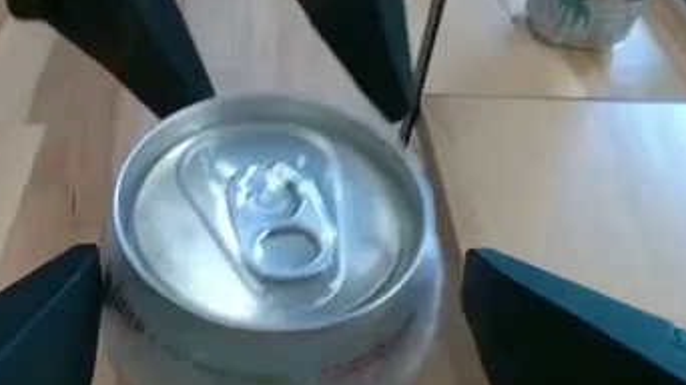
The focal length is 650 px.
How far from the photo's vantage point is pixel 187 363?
3.89 inches

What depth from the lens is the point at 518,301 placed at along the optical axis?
9.4cm

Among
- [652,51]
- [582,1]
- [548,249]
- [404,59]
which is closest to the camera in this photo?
[404,59]

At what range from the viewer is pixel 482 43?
37.6 centimetres

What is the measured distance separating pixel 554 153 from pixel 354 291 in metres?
0.167

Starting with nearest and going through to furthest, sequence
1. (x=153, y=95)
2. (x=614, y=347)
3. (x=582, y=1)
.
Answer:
(x=614, y=347) → (x=153, y=95) → (x=582, y=1)

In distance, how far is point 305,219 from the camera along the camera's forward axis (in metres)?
0.111

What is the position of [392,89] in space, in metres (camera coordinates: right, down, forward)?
(0.013, -0.030, 0.192)

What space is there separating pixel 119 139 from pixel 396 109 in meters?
0.151

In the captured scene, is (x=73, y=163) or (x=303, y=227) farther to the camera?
(x=73, y=163)

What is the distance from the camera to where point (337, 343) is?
0.323ft

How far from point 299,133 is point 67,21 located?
91mm

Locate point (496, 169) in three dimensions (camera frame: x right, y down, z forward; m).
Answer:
(0.053, -0.008, 0.241)

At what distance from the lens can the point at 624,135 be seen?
0.861 feet

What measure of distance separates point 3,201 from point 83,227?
0.126 feet

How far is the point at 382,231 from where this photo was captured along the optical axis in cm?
11.3

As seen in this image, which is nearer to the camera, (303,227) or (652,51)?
(303,227)

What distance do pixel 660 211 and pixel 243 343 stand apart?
18.6 centimetres

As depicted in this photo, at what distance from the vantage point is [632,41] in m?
0.395

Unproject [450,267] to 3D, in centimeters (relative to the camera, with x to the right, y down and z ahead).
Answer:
(3.4, 2.4, 22.2)

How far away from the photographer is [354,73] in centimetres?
20.6

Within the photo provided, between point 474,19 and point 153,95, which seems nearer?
point 153,95

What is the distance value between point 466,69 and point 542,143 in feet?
0.374
